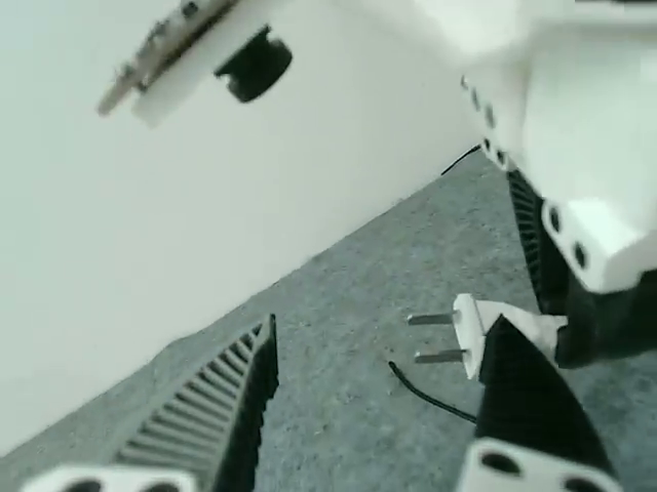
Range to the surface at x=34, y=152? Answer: 43.1 centimetres
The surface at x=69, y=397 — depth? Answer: 50.7 centimetres
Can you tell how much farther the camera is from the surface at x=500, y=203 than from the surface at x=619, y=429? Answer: 21.8 centimetres
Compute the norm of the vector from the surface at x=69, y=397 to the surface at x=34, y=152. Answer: 26.4 centimetres
